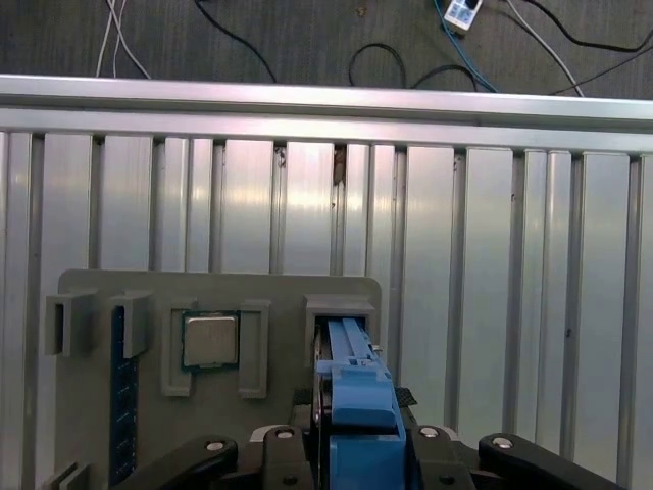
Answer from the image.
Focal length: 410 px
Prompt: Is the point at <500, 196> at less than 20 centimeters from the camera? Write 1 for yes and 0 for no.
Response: 0

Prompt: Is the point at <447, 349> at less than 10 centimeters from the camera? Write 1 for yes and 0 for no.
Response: 0

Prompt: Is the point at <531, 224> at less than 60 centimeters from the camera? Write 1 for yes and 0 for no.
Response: 1

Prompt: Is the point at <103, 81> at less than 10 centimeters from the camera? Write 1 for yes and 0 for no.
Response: 0

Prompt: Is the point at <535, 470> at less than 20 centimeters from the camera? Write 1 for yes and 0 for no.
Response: 1

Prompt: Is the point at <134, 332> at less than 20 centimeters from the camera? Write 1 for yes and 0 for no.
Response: 0

